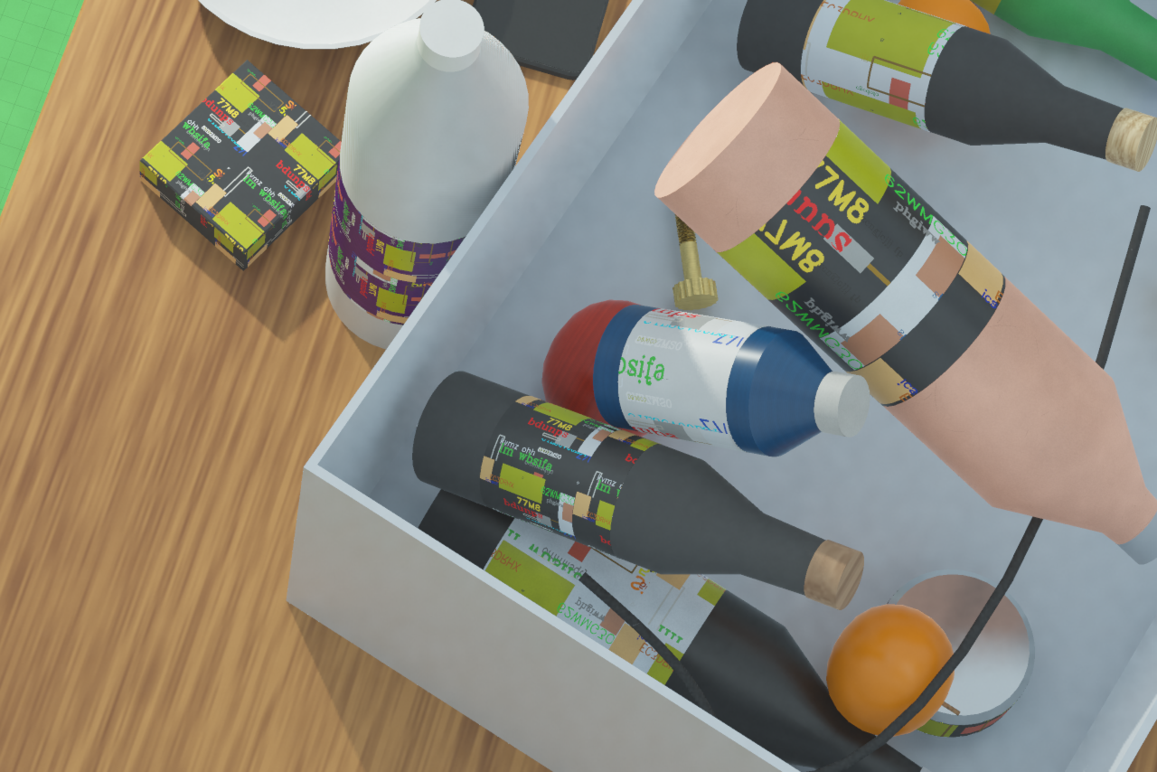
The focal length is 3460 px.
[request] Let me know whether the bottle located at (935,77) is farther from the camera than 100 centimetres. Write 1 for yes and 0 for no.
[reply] 1
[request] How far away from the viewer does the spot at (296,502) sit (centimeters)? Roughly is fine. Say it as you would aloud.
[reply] one hundred eighty-five centimetres
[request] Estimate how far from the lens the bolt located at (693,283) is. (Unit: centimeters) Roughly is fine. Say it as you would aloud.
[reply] one hundred eighty-nine centimetres
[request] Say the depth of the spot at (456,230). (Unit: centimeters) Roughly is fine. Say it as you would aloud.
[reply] one hundred seventy-three centimetres
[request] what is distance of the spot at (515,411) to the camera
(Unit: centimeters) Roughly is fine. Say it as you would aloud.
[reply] one hundred seventy-two centimetres
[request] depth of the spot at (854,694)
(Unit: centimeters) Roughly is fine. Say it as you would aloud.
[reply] one hundred seventy-five centimetres
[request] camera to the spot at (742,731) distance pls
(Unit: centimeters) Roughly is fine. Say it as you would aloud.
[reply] one hundred seventy-six centimetres
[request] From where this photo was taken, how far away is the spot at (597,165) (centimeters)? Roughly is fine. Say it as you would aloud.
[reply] one hundred ninety-three centimetres
